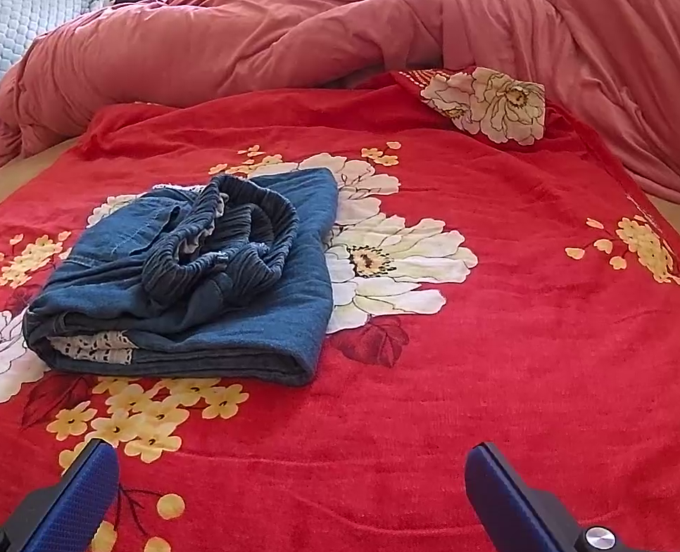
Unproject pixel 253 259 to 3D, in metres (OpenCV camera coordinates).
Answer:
(-0.049, -0.009, 0.241)

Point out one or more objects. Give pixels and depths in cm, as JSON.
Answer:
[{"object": "pants", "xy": [198, 285], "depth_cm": 23.5}]

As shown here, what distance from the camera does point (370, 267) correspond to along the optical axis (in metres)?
0.298

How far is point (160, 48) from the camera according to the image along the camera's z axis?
59.2 centimetres

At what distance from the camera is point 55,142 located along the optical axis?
2.464 feet

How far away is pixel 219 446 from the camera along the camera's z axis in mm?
180

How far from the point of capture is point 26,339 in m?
0.213

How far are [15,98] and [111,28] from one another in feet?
0.952

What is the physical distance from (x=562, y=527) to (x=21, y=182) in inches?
33.38

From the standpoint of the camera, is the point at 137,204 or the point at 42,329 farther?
the point at 137,204

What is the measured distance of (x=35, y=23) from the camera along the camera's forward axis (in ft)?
3.710

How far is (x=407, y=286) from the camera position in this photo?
280 millimetres

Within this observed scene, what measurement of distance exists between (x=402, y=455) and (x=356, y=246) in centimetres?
17.8

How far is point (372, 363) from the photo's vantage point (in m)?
0.219

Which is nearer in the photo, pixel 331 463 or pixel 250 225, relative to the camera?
pixel 331 463

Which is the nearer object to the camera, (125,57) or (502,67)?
(502,67)

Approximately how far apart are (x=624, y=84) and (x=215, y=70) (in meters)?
0.579

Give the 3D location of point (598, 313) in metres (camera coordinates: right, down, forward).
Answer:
(0.170, 0.019, 0.246)
